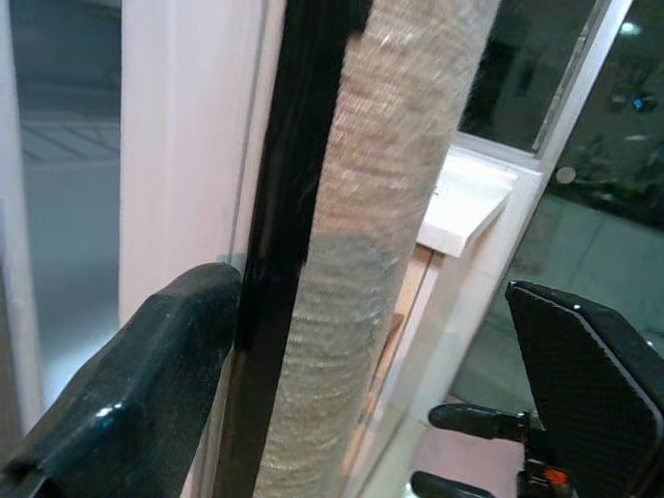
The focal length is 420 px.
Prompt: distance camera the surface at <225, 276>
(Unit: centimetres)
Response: Maybe 8.8 cm.

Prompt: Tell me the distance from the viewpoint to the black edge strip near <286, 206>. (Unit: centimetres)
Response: About 8.3 cm.

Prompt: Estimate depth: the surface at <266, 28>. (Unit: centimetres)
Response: I'd estimate 7.6 cm.

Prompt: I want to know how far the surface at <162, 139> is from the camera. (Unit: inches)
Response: About 3.9 in.

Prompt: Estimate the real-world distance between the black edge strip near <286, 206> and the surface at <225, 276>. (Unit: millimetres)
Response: Around 20 mm.

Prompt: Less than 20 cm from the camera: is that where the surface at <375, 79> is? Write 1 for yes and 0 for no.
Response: 1

